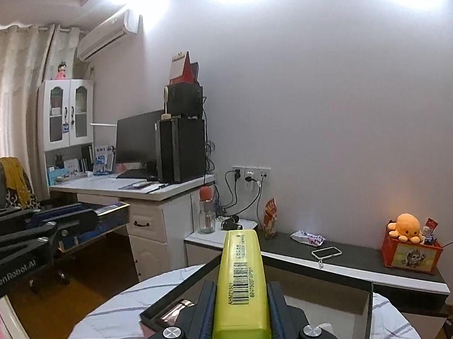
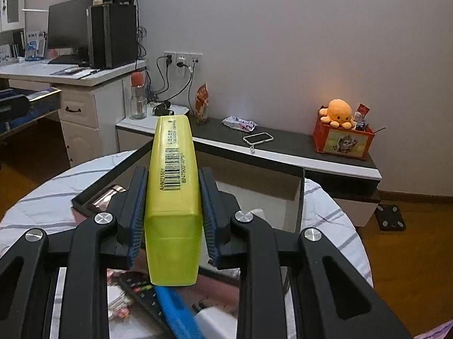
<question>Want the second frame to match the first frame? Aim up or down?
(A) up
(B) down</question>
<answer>(A)</answer>
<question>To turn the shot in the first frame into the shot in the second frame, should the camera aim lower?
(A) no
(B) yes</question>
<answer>(B)</answer>
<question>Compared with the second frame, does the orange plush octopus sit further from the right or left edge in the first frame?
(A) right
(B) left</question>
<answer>(B)</answer>
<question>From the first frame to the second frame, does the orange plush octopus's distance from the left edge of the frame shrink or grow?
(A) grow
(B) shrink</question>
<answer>(B)</answer>
